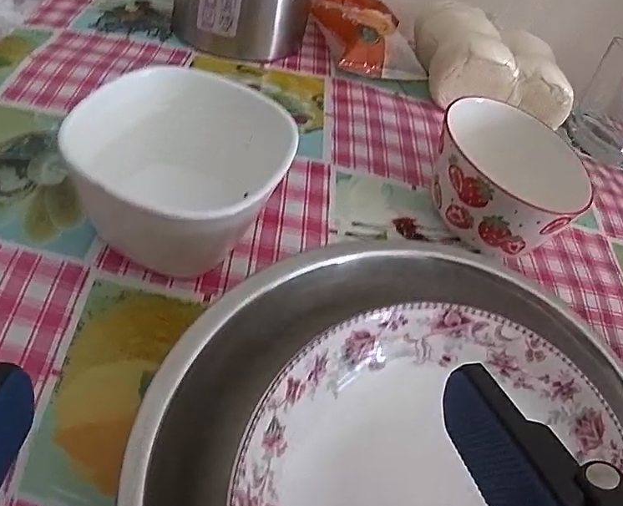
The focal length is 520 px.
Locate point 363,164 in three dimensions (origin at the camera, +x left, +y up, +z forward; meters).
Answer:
(-0.037, 0.061, 0.353)

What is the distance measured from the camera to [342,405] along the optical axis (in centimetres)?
19.1

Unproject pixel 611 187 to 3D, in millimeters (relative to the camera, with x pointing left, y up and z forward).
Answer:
(-294, 58, 434)

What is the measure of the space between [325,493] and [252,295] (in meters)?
0.08

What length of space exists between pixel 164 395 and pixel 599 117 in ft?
1.67

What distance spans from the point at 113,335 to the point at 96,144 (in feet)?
0.33

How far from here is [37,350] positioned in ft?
0.67

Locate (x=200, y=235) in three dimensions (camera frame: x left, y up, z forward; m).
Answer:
(0.048, 0.007, 0.218)

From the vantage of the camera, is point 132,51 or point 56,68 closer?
point 56,68

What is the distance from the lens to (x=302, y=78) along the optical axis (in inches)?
16.36

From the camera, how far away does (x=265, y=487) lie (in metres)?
0.15

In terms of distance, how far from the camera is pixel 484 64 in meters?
0.40

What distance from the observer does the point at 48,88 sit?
0.32 metres

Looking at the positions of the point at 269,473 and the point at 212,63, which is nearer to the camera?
the point at 269,473

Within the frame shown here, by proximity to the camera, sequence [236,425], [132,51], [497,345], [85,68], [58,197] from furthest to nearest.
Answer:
1. [132,51]
2. [85,68]
3. [58,197]
4. [497,345]
5. [236,425]

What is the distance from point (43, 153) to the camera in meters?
0.28

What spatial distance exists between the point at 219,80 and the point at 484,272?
0.569 ft

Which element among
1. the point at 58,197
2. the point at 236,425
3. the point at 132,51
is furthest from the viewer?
the point at 132,51

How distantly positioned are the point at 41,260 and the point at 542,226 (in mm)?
280

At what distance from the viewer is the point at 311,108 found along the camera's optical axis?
15.16 inches

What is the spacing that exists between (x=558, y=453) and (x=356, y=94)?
373 millimetres

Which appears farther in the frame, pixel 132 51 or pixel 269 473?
pixel 132 51

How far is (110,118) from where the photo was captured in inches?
9.89
